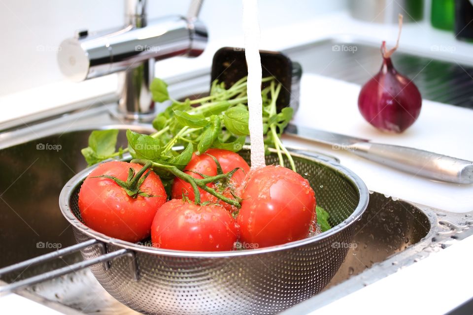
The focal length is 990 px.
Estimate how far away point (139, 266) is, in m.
0.697
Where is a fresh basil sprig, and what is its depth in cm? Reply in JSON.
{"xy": [197, 126], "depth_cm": 80.0}
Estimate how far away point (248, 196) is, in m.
0.721
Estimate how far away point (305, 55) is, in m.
1.332
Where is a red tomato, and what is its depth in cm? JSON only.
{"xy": [118, 204], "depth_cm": 72.7}
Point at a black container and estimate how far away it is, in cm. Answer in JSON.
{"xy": [270, 67], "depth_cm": 98.8}
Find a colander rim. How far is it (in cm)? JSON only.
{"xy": [217, 254], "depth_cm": 67.1}
